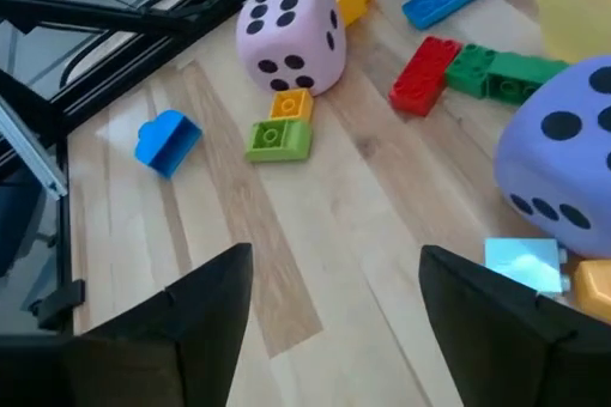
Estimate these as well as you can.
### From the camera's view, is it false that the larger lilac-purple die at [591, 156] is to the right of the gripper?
no

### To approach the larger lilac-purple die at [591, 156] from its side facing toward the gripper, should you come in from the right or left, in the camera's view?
left

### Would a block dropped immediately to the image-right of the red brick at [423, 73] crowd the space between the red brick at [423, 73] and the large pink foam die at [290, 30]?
no

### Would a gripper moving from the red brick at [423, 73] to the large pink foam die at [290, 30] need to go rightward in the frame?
no

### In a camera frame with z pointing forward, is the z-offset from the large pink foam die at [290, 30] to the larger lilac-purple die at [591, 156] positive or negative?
negative

